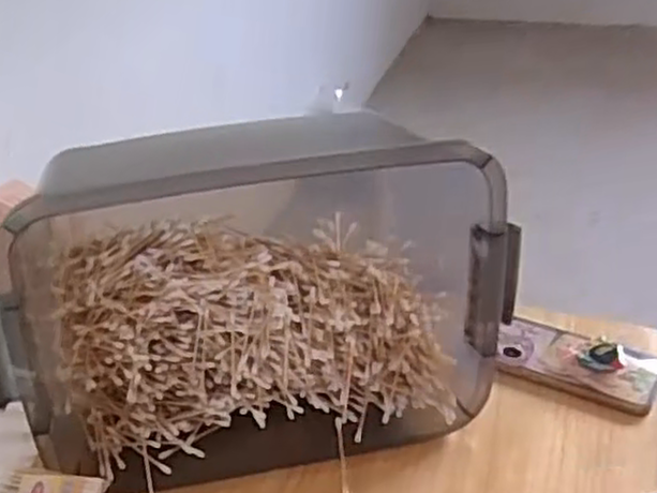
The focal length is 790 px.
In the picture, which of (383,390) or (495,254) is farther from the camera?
(383,390)

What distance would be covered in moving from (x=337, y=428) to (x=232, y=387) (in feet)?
0.31

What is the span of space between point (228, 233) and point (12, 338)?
0.759ft

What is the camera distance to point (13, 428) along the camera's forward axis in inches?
25.71

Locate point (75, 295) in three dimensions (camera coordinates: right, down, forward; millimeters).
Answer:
(-212, 41, 641)

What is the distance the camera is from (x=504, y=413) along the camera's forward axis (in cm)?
68.5

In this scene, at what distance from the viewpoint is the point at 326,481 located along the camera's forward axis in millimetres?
619

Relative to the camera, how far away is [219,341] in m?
0.67

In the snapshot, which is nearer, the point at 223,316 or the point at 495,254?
the point at 495,254

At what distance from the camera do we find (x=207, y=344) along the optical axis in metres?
0.67

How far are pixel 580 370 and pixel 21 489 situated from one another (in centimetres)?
48.5

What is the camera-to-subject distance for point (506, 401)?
2.286 ft

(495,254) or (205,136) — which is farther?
(205,136)

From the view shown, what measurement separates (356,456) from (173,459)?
149 mm

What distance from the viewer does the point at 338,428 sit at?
0.65 metres

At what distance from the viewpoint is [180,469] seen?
612 millimetres

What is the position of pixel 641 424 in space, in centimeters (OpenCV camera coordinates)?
(25.9, 15.1, 67.8)

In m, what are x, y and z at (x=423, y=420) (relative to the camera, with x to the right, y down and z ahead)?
(0.078, 0.146, 0.657)

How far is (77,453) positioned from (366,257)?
313 millimetres

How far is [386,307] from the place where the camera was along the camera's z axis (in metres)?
0.69

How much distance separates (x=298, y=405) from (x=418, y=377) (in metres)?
0.10
